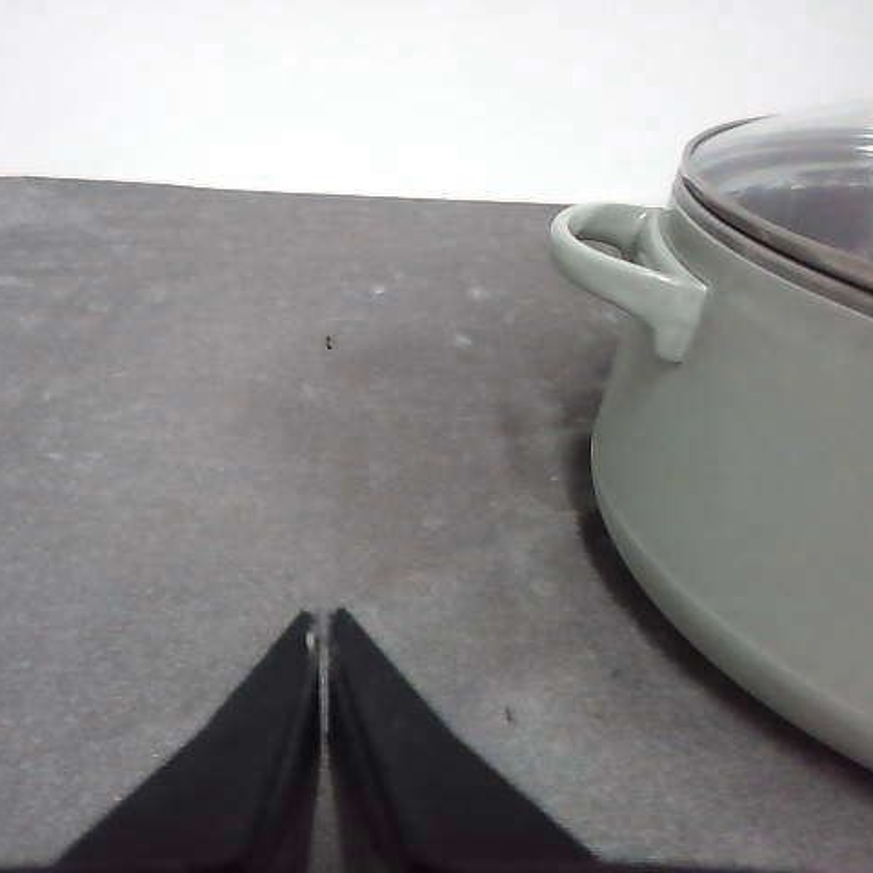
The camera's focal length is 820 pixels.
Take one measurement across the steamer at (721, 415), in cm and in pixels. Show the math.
Physical size ≈ 19.5 cm
Endpoints: (721, 126), (721, 670)
Size in pixels = 670 - 126 = 544 px
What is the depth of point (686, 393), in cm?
24.5
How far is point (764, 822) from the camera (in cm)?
23.1
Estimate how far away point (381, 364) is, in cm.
45.8
